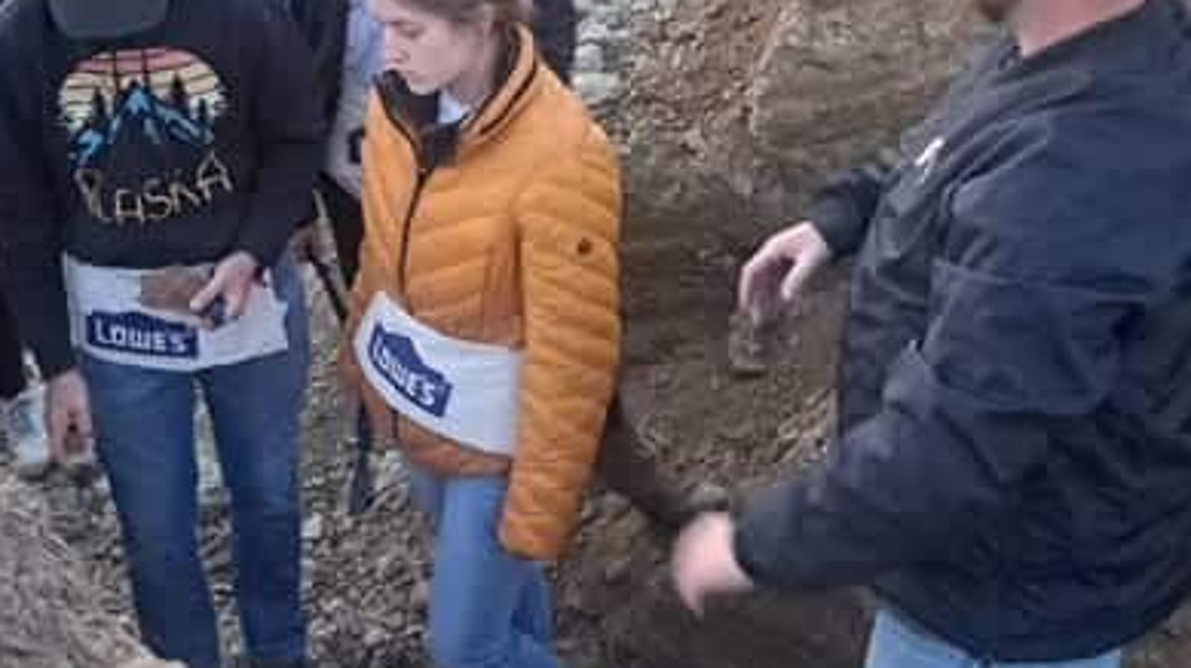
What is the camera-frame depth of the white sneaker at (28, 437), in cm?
616.4
